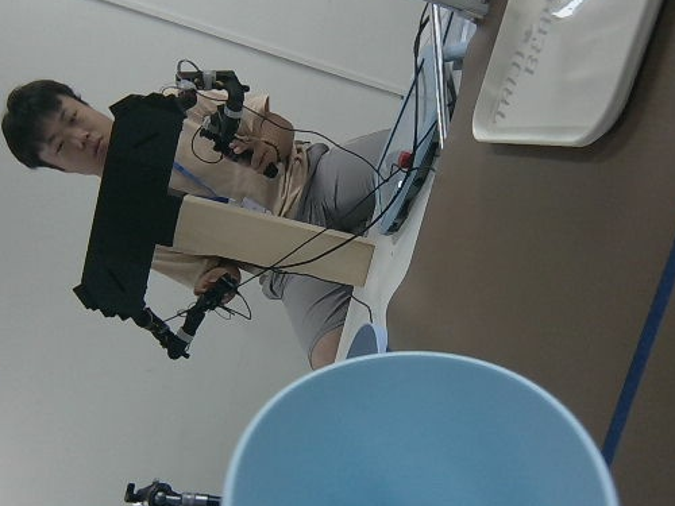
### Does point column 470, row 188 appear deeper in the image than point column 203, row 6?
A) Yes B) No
B) No

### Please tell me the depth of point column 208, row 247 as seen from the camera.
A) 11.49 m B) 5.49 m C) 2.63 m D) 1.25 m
D) 1.25 m

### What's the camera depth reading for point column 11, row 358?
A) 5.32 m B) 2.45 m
B) 2.45 m

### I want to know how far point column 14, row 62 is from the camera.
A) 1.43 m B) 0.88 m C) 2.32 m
C) 2.32 m

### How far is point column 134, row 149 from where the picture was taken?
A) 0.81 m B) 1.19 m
B) 1.19 m

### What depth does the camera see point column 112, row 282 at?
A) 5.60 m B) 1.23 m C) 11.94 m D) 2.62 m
B) 1.23 m

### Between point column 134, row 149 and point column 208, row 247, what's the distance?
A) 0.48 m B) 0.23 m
B) 0.23 m

